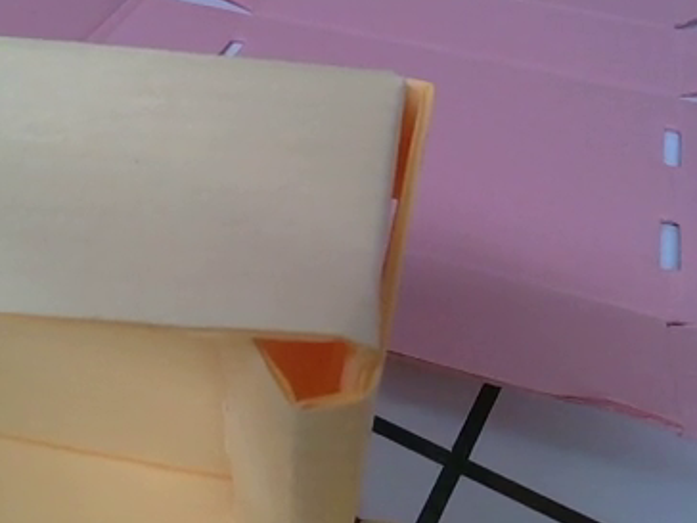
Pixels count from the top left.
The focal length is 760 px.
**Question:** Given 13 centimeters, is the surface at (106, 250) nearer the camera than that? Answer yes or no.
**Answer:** Yes.

